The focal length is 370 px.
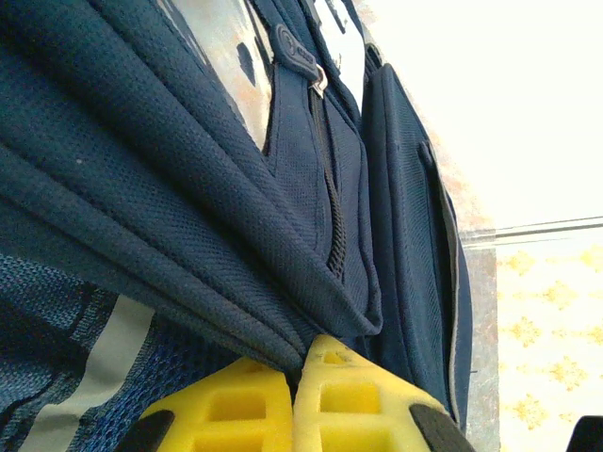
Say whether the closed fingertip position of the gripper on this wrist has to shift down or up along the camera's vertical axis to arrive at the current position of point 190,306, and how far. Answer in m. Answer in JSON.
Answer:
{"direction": "up", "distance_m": 0.021}

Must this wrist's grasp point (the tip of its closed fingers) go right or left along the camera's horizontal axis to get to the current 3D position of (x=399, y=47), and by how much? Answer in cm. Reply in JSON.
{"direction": "right", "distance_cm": 12.8}

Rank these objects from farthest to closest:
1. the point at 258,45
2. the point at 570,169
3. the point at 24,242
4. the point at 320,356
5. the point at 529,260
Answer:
the point at 529,260, the point at 570,169, the point at 258,45, the point at 320,356, the point at 24,242

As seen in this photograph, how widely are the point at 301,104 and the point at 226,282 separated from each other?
0.271 ft

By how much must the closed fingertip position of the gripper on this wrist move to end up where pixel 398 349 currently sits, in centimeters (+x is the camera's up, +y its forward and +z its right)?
(-1.1, 4.5, 3.7)

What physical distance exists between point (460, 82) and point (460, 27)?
0.266 ft

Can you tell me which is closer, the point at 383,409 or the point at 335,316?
the point at 383,409

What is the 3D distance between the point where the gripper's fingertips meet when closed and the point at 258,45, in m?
0.096

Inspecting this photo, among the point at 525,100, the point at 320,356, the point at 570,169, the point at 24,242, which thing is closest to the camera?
the point at 24,242

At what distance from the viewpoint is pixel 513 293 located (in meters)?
0.754

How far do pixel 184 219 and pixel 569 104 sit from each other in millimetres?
591

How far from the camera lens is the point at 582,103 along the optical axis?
1.572ft

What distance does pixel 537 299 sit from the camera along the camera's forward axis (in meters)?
0.720

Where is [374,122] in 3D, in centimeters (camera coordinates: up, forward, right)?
(5.6, 19.8, 4.2)

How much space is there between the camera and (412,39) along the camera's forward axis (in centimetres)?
44.6

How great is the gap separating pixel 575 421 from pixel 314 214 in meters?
0.749

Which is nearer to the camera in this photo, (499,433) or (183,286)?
(183,286)

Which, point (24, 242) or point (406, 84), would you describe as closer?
point (24, 242)

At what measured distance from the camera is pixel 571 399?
0.620 metres

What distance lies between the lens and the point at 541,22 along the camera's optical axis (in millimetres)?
398

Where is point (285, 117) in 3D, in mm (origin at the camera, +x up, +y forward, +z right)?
(34, 114, -4)

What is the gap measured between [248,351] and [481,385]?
0.632 m

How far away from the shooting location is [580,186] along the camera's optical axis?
24.72 inches

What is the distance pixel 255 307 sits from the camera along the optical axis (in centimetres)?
7.1

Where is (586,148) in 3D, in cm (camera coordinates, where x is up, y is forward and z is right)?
(11.7, 54.6, 43.1)

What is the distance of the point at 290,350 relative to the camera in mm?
77

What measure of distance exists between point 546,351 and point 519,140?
395mm
